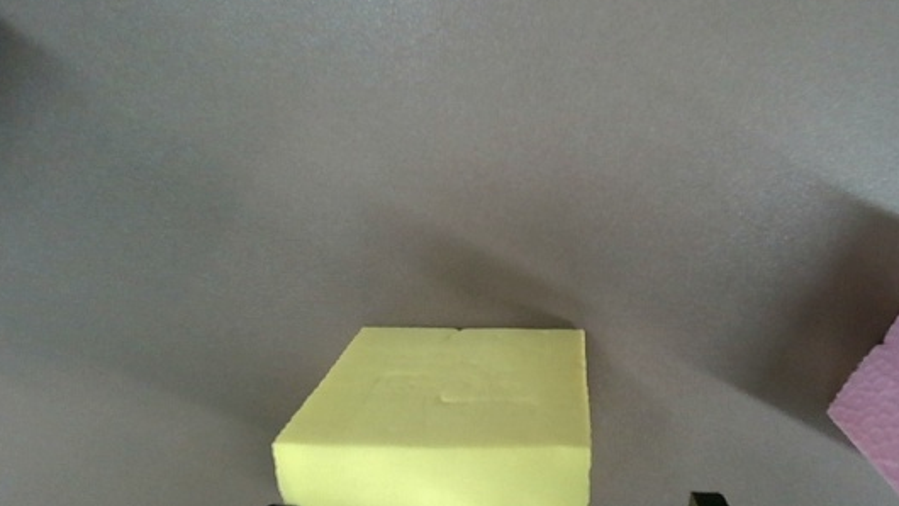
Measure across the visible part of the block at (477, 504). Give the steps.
True size ≈ 5.8 cm
Edge pixels: (295, 504), (587, 504)
Size in pixels = 587 − 295 = 292 px
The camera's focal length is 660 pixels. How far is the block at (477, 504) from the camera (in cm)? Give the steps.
Depth = focal length × true size ÷ size in pixels = 660 × 5.8 ÷ 292 = 13.1 cm
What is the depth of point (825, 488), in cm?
20.0
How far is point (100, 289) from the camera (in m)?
0.182
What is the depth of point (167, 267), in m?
0.180
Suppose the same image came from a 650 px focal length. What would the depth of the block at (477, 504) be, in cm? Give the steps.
Depth = focal length × true size ÷ size in pixels = 650 × 5.8 ÷ 292 = 12.9 cm
